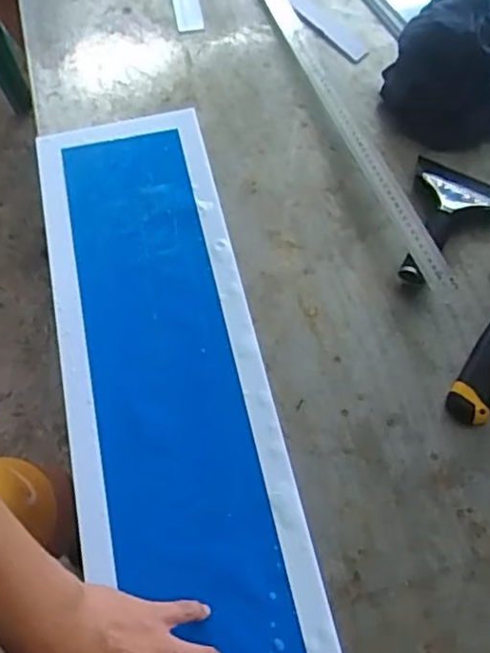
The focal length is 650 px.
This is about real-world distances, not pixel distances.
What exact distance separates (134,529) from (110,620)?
137 millimetres

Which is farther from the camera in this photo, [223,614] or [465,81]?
[465,81]

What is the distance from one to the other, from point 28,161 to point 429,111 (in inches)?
47.74

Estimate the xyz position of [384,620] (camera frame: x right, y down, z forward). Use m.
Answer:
(0.119, 0.249, 0.546)

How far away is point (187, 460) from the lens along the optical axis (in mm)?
610

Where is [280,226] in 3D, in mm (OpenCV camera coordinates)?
(40, -115, 738)

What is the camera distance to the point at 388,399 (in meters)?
0.638

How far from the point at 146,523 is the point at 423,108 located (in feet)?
1.923

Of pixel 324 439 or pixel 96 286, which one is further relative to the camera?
pixel 96 286

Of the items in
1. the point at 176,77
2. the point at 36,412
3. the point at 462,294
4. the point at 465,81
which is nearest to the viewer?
the point at 462,294

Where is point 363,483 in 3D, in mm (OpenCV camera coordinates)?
(111, 146, 600)

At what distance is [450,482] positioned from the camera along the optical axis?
0.598 meters

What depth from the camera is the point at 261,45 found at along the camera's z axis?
34.64 inches

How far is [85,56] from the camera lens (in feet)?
2.825

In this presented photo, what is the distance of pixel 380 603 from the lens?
55.3 centimetres

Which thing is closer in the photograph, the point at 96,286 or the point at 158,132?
the point at 96,286

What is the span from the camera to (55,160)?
2.596 ft

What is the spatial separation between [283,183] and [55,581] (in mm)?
516

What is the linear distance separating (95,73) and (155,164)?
0.179 meters

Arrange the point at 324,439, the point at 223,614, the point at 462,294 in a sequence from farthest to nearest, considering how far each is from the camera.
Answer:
the point at 462,294 > the point at 324,439 > the point at 223,614

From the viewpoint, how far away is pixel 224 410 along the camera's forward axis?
0.632 m

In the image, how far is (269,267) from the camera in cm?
71.0

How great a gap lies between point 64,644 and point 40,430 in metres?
1.038
